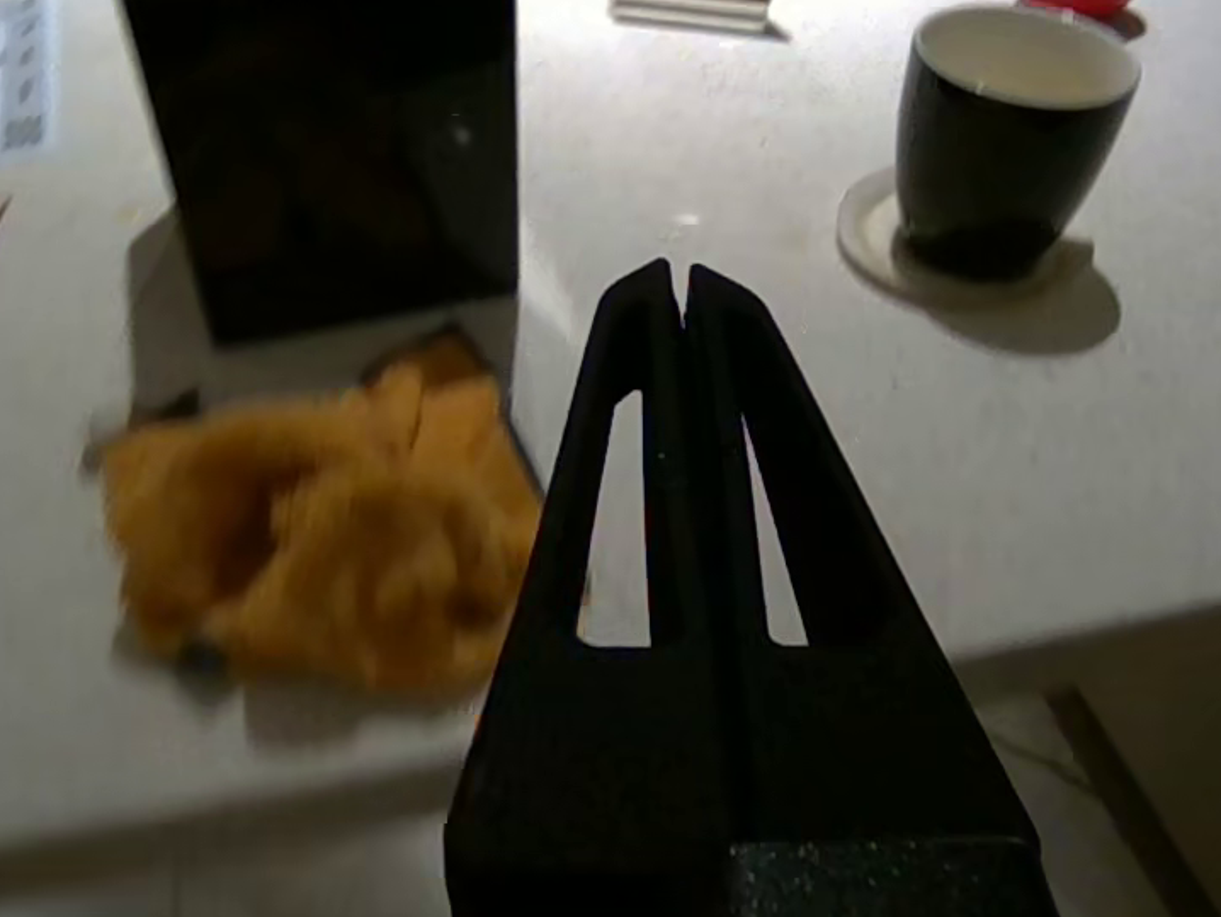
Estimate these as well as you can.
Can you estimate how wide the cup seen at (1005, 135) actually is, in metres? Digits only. 0.086
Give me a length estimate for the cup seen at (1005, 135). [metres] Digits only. 0.121
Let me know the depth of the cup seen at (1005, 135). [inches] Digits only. 17.0
